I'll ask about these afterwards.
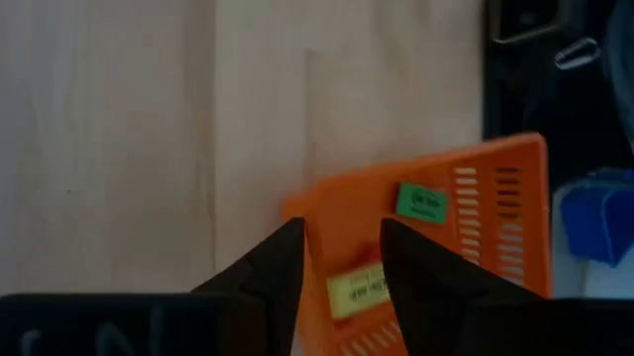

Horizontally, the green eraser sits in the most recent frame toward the right.
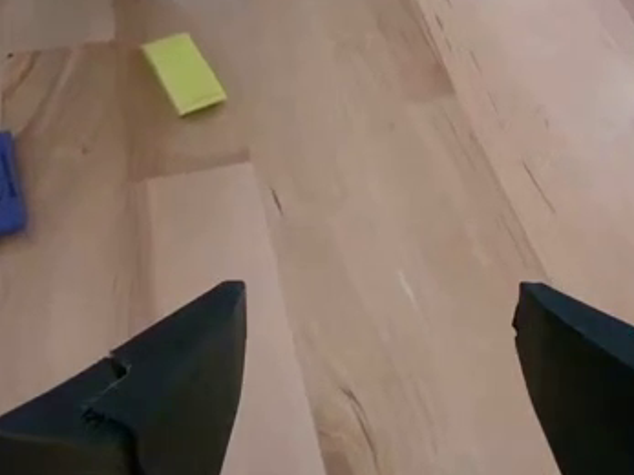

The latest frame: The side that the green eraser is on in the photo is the left.
